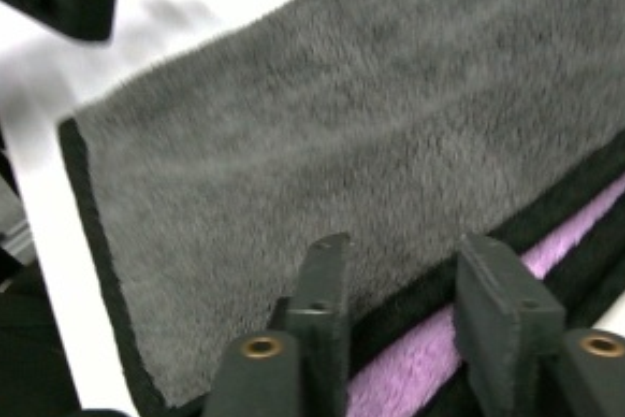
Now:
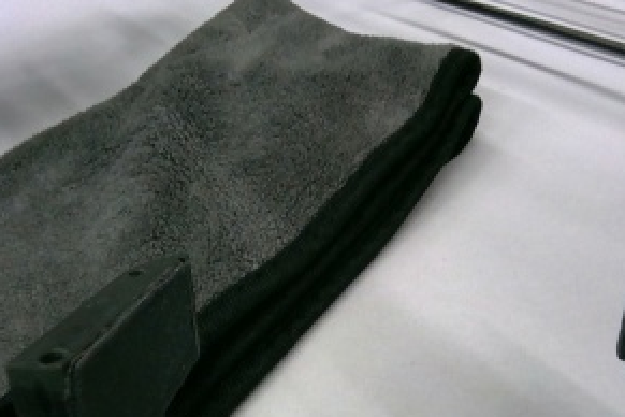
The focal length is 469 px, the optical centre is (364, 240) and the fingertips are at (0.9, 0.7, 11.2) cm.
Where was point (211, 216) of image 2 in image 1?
[420, 161]
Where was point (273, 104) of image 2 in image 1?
[497, 13]
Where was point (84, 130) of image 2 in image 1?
[246, 41]
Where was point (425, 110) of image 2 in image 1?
out of view
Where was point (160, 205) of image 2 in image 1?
[349, 141]
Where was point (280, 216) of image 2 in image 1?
[512, 170]
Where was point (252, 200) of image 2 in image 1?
[474, 146]
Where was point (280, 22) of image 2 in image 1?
out of view
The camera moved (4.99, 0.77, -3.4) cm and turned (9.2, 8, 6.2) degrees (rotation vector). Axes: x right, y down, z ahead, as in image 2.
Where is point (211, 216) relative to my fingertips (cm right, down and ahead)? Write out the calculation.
In image 1: (420, 161)
Lens distortion: small
Without the rotation = (420, 161) rotated by (-9.2, -8, -6.2) degrees = (349, 235)
Parallax in x = 349 − 211 = 138 px
Pixels from centre = 349 − 364 = -15 px
Depth = (focal length × move right − pixels from centre × move ahead) / parallax = (469 × 4.99 − (-15) × (-3.4)) / 138 = (2340.31 − 51) / 138 = 2289.31 / 138 = 16.6 cm
Right of the camera = (x − centre x) × depth / focal length = (211 − 364) × 16.6 / 469 = -5.4 cm
Down from the camera = (y − centre y) × depth / focal length = (216 − 240) × 16.6 / 469 = -0.8 cm
From the fingertips = (right, down, depth) − fingertips = (-5.4, -0.8, 16.6) − (0.9, 0.7, 11.2) = (-6.3, -1.5, 5.4) cm
Between the fingers? no
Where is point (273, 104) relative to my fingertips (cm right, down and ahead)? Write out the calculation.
In image 1: (497, 13)
Lens distortion: small
Without the rotation = (497, 13) rotated by (-9.2, -8, -6.2) degrees = (404, 96)
Parallax in x = 404 − 273 = 131 px
Pixels from centre = 404 − 364 = 40 px
Depth = (focal length × move right − pixels from centre × move ahead) / parallax = (469 × 4.99 − 40 × (-3.4)) / 131 = (2340.31 − (-136)) / 131 = 2476.31 / 131 = 18.9 cm
Right of the camera = (x − centre x) × depth / focal length = (273 − 364) × 18.9 / 469 = -3.7 cm
Down from the camera = (y − centre y) × depth / focal length = (104 − 240) × 18.9 / 469 = -5.5 cm
From the fingertips = (right, down, depth) − fingertips = (-3.7, -5.5, 18.9) − (0.9, 0.7, 11.2) = (-4.6, -6.2, 7.7) cm
Between the fingers? no
